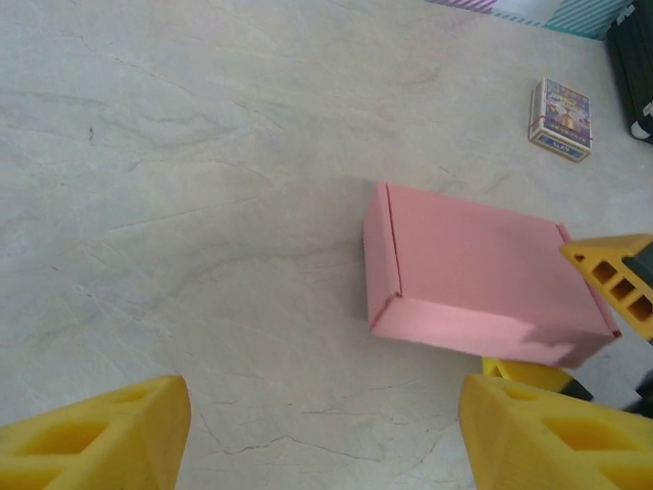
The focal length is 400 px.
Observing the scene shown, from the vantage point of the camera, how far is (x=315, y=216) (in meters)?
0.308

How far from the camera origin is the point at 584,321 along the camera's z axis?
224mm

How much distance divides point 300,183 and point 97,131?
0.513 ft

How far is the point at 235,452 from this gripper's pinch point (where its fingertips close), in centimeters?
16.4

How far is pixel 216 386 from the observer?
239 millimetres

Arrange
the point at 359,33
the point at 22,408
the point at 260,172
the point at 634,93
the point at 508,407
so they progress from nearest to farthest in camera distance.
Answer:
1. the point at 508,407
2. the point at 22,408
3. the point at 260,172
4. the point at 359,33
5. the point at 634,93

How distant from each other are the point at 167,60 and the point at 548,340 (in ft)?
1.177

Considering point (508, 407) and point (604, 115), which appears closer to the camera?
point (508, 407)

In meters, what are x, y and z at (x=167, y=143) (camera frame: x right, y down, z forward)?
(-0.117, -0.079, 0.306)

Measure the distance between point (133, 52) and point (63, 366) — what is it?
0.852 ft

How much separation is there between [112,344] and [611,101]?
1.920ft

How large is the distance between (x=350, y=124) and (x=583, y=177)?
0.817 feet

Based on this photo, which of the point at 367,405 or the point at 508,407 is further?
the point at 367,405

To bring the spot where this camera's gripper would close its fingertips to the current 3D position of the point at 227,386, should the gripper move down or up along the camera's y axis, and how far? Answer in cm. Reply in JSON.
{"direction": "down", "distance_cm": 4.9}

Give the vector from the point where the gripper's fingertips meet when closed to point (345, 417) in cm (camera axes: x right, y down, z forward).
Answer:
(1.5, 7.1, 15.6)

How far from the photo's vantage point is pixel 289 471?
0.228 metres

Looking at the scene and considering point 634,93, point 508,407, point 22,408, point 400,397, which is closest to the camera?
point 508,407

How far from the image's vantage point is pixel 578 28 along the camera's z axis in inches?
21.31

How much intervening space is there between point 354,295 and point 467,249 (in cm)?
8.6

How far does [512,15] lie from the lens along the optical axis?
0.522 metres

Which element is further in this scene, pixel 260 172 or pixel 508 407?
pixel 260 172

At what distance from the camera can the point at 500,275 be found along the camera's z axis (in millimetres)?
234

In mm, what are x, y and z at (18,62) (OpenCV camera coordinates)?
(-233, -142, 306)

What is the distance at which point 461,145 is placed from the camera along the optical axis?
383 mm

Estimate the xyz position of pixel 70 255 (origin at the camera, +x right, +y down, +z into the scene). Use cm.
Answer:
(-15.9, 0.6, 25.3)

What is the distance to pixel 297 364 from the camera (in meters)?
0.256

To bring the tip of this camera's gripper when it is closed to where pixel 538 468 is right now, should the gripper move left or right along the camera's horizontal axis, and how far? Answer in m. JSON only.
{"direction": "right", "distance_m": 0.033}
